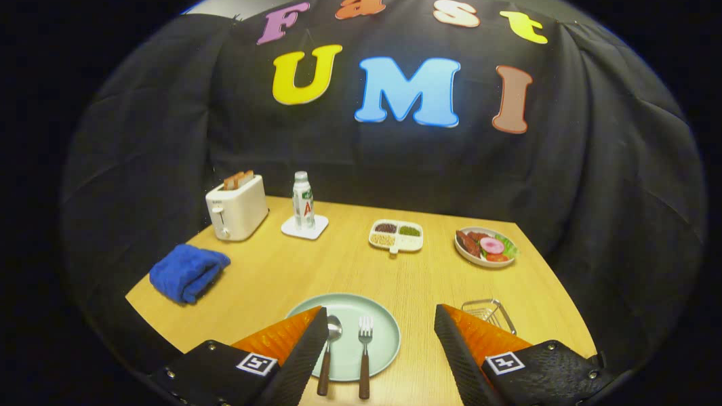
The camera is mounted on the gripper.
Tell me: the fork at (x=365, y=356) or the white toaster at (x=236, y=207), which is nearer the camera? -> the fork
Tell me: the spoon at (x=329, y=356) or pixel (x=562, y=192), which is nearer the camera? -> the spoon at (x=329, y=356)
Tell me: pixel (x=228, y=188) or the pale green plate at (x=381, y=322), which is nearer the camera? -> the pale green plate at (x=381, y=322)
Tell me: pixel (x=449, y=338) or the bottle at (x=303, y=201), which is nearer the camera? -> pixel (x=449, y=338)
